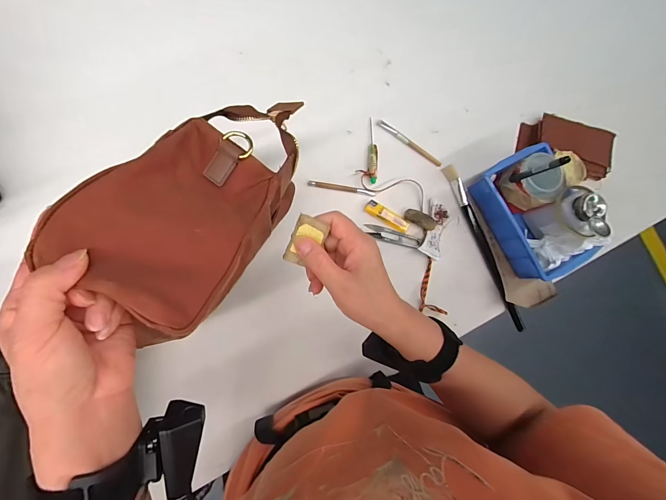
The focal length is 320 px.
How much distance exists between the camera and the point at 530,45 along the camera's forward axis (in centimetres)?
56.9

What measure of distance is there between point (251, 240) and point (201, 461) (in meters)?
0.353

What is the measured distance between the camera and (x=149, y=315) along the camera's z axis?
0.213m

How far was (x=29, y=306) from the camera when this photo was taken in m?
0.183

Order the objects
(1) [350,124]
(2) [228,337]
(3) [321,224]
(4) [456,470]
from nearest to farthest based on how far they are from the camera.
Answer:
1. (4) [456,470]
2. (3) [321,224]
3. (2) [228,337]
4. (1) [350,124]

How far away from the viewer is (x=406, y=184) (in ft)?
1.747

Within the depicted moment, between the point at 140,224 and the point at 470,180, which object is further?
the point at 470,180

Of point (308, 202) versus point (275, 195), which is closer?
point (275, 195)

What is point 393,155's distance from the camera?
0.537 metres

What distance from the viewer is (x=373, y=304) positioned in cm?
28.0

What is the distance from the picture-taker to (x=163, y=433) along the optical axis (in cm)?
23.4

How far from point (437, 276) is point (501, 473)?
1.108 feet

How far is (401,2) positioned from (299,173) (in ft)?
1.329

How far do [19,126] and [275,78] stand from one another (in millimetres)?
389

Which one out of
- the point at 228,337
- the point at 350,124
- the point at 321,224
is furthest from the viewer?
the point at 350,124

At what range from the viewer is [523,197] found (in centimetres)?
49.9

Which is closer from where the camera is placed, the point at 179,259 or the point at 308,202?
the point at 179,259

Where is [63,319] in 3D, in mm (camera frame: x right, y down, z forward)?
(-167, 43, 197)

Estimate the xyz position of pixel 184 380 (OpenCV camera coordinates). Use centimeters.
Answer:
(-21.2, 18.7, 45.4)

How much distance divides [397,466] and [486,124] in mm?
566

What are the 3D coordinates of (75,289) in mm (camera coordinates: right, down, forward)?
(-164, 25, 202)

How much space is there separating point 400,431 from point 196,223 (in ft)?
0.798

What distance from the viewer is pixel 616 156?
30.33 inches
